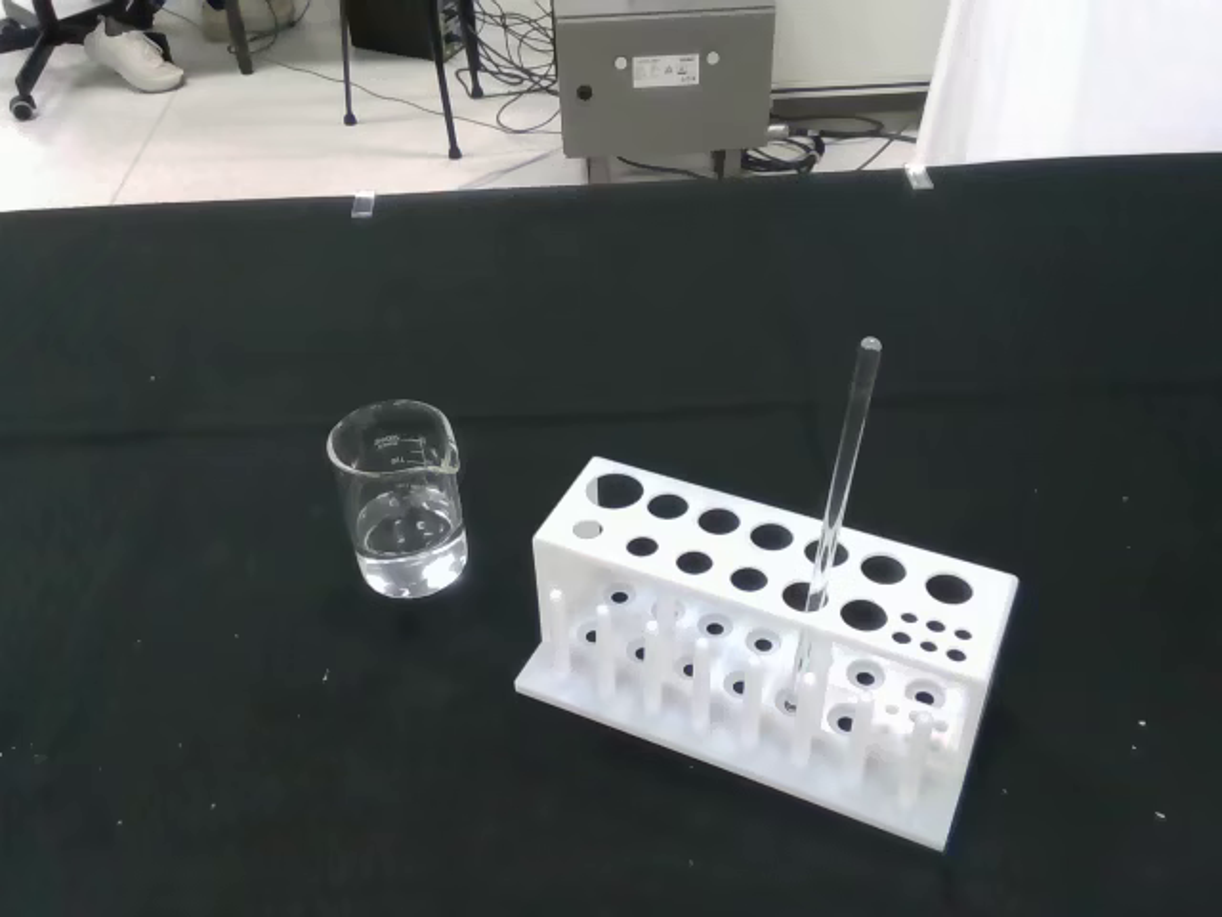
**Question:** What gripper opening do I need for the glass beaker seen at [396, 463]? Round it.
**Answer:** About 6 cm

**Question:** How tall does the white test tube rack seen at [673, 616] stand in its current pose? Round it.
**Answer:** About 9 cm

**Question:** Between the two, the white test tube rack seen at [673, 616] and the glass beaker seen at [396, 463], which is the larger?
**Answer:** The white test tube rack

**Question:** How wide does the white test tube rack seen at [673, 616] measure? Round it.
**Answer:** About 13 cm

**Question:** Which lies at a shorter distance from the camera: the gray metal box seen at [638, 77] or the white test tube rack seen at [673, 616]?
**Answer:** The white test tube rack

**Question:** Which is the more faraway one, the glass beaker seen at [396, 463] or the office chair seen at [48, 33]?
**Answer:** The office chair

